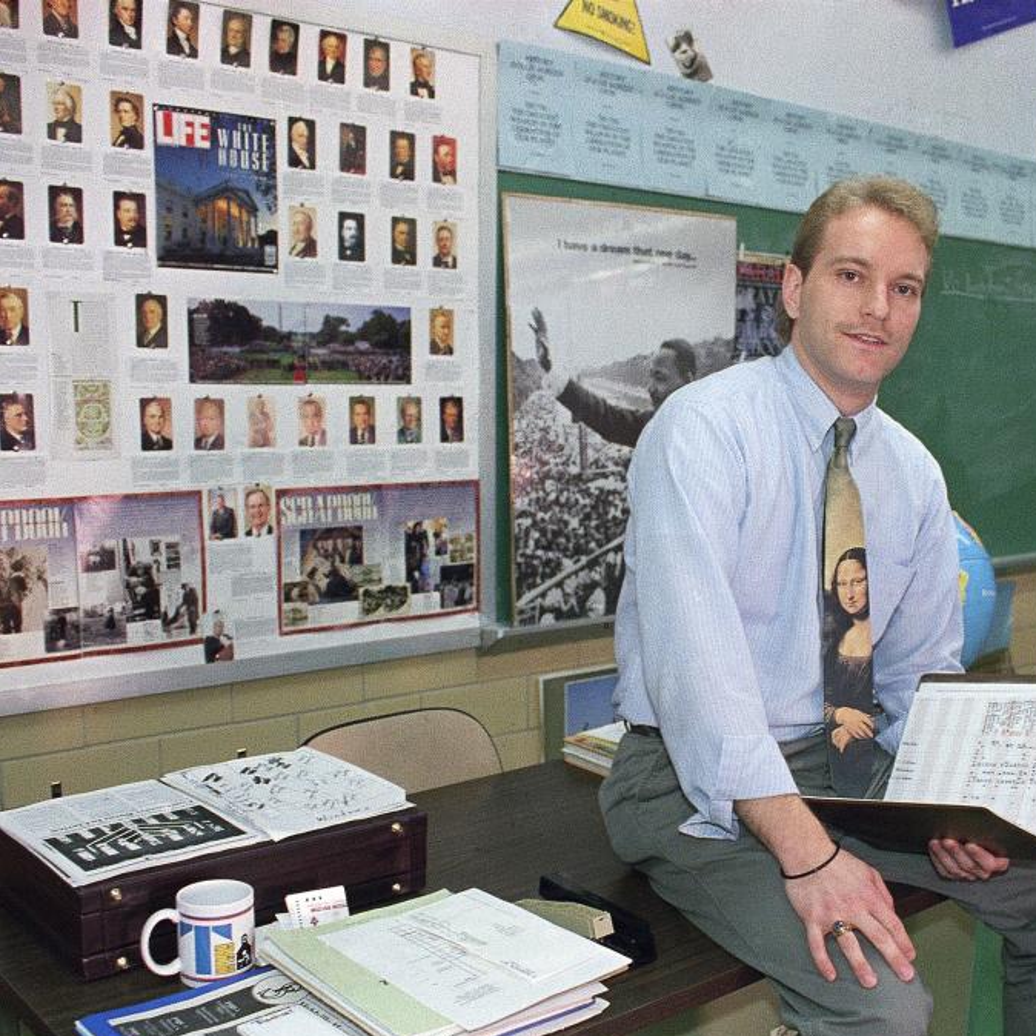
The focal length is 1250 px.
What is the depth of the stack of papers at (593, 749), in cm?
215.8
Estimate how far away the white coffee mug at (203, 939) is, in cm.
130.5
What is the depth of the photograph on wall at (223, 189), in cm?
235.2
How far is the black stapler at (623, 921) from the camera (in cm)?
142.0
